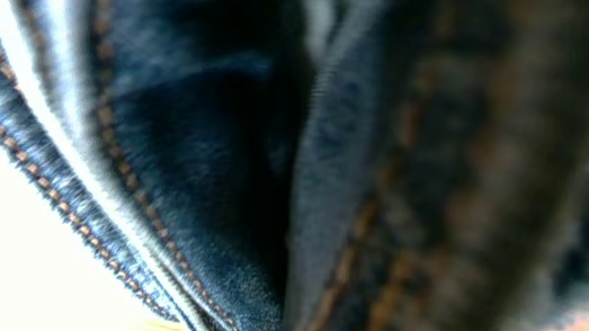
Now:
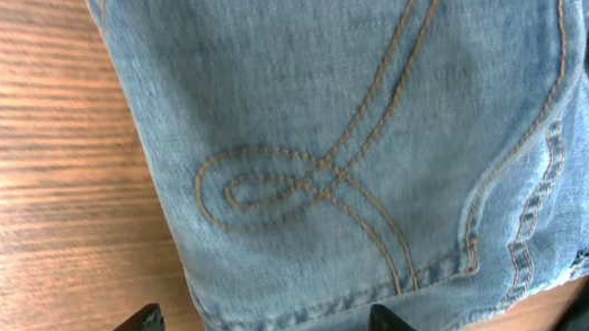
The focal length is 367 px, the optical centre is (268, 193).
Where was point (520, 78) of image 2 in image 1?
out of view
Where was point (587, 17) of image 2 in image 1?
out of view
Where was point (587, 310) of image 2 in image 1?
out of view
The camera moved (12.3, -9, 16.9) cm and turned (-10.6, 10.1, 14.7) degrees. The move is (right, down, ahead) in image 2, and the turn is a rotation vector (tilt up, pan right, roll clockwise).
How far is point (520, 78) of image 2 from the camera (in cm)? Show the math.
Same point in image 1: out of view, so can't triangulate
Depth by eye ≈ 14.7 cm
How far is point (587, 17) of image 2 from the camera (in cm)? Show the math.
Same point in image 1: out of view, so can't triangulate
Depth by eye ≈ 14.4 cm
